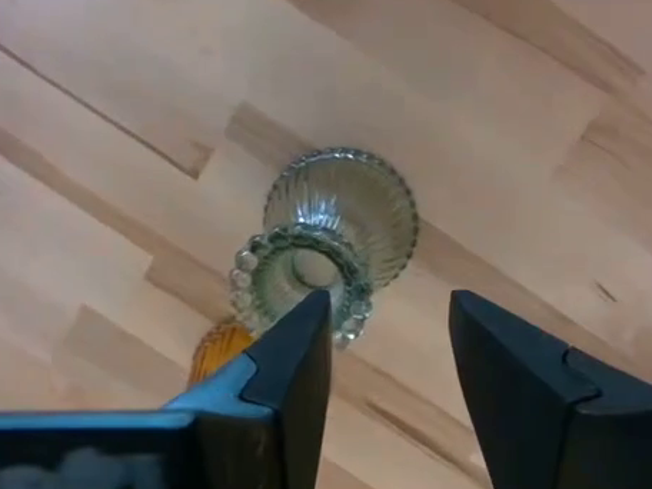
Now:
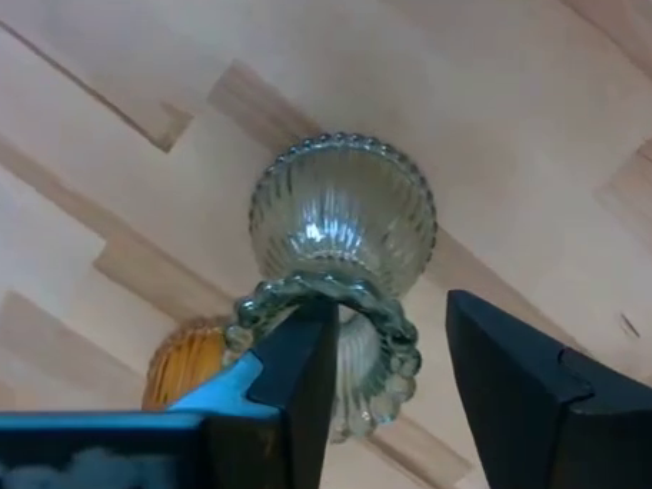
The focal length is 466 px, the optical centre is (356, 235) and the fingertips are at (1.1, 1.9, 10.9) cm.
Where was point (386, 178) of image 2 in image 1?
[369, 180]
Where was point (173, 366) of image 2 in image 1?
[208, 361]
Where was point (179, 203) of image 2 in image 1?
[208, 220]
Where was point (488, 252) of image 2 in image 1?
[465, 235]
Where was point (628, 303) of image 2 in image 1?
[600, 271]
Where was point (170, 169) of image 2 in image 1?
[200, 193]
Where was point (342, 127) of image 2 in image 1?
[330, 144]
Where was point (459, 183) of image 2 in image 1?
[434, 181]
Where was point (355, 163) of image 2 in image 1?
[342, 171]
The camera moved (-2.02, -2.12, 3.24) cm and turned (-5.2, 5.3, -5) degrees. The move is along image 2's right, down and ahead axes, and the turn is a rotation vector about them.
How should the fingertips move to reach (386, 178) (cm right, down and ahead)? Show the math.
In image 1: (369, 180)
Lens distortion: small
Without the rotation = (369, 180) rotated by (5.2, -5.3, 5) degrees = (332, 136)
Parallax in x = 332 - 386 = -54 px
Pixels from centre = 332 - 356 = -24 px
Depth = (focal length * move right - pixels from centre * move ahead) / parallax = (466 * (-2.02) - (-24) * 3.24) / (-54) = (-941.32 - (-77.76)) / (-54) = -863.56 / (-54) = 16.0 cm
Right of the camera = (x - centre x) * depth / focal length = (386 - 356) * 16.0 / 466 = 1.0 cm
Down from the camera = (y - centre y) * depth / focal length = (178 - 235) * 16.0 / 466 = -2.0 cm
From the fingertips = (right, down, depth) - fingertips = (1.0, -2.0, 16.0) - (1.1, 1.9, 10.9) = (-0.1, -3.9, 5.1) cm
If I closed now, would that point be between the fingertips? no
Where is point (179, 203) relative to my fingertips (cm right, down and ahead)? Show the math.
In image 1: (208, 220)
Lens distortion: small
Without the rotation = (208, 220) rotated by (5.2, -5.3, 5) degrees = (161, 161)
Parallax in y = 161 - 203 = -42 px
Pixels from centre = 161 - 235 = -74 px
Depth = (focal length * move down - pixels from centre * move ahead) / parallax = (466 * (-2.12) - (-74) * 3.24) / (-42) = (-987.92 - (-239.76)) / (-42) = -748.16 / (-42) = 17.8 cm
Right of the camera = (x - centre x) * depth / focal length = (179 - 356) * 17.8 / 466 = -6.8 cm
Down from the camera = (y - centre y) * depth / focal length = (203 - 235) * 17.8 / 466 = -1.2 cm
From the fingertips = (right, down, depth) - fingertips = (-6.8, -1.2, 17.8) - (1.1, 1.9, 10.9) = (-7.9, -3.1, 6.9) cm
If I closed now, would that point be between the fingertips? no
